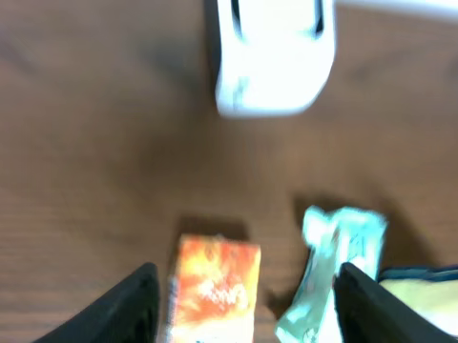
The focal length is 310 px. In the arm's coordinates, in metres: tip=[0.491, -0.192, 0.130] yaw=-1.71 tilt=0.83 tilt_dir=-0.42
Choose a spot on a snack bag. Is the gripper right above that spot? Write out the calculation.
Snack bag: pixel (216, 279)
Where the gripper would land: (193, 279)
Gap right in the image ~ 0.014 m
Gap up in the image ~ 0.000 m
Image right, in the arm's axes = (cos(yaw), sin(yaw)) = (cos(-1.71), sin(-1.71)) = (-0.139, -0.990)
Image up, in the arm's axes = (-sin(yaw), cos(yaw)) = (0.990, -0.139)
Move = gap right * image right + gap up * image up = 0.014 * (-0.139, -0.990) + 0.000 * (0.990, -0.139) = (-0.002, -0.014) m
Goal = tip + move = (0.491, -0.192) + (-0.002, -0.014) = (0.489, -0.206) m
Length of the move = sqrt((-0.002)**2 + (-0.014)**2) = 0.014 m
Lined up (within 0.02 m)? 0.014 < 0.02, so yes
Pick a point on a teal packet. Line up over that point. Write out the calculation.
Teal packet: pixel (343, 233)
Where the gripper would land: (193, 279)
Gap right in the image ~ 0.102 m
Gap up in the image ~ 0.031 m
Image right, in the arm's axes = (cos(yaw), sin(yaw)) = (cos(-1.71), sin(-1.71)) = (-0.139, -0.990)
Image up, in the arm's axes = (-sin(yaw), cos(yaw)) = (0.990, -0.139)
Move = gap right * image right + gap up * image up = 0.102 * (-0.139, -0.990) + 0.031 * (0.990, -0.139) = (0.017, -0.105) m
Goal = tip + move = (0.491, -0.192) + (0.017, -0.105) = (0.508, -0.297) m
Length of the move = sqrt(0.017**2 + (-0.105)**2) = 0.106 m
Lined up before moving (within 0.02 m)? 0.106 >= 0.02, so no
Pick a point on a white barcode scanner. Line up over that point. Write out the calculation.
White barcode scanner: pixel (271, 36)
Where the gripper would land: (193, 279)
Gap right in the image ~ 0.037 m
Gap up in the image ~ 0.157 m
Image right, in the arm's axes = (cos(yaw), sin(yaw)) = (cos(-1.71), sin(-1.71)) = (-0.139, -0.990)
Image up, in the arm's axes = (-sin(yaw), cos(yaw)) = (0.990, -0.139)
Move = gap right * image right + gap up * image up = 0.037 * (-0.139, -0.990) + 0.157 * (0.990, -0.139) = (0.150, -0.058) m
Goal = tip + move = (0.491, -0.192) + (0.150, -0.058) = (0.641, -0.250) m
Length of the move = sqrt(0.150**2 + (-0.058)**2) = 0.161 m
Lined up before moving (within 0.02 m)? 0.161 >= 0.02, so no
